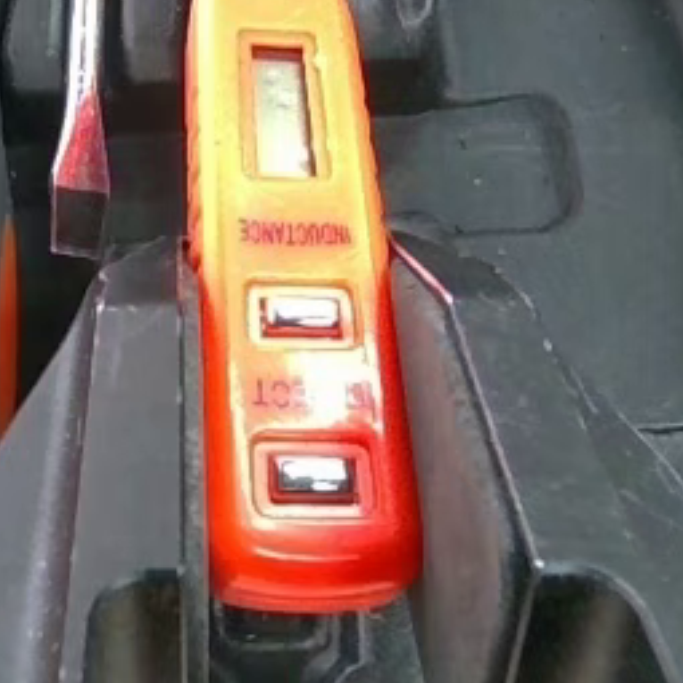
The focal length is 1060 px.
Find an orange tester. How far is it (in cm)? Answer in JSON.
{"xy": [309, 456], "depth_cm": 7.9}
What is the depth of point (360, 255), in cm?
8.9
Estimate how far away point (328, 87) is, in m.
0.100
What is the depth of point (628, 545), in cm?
6.0
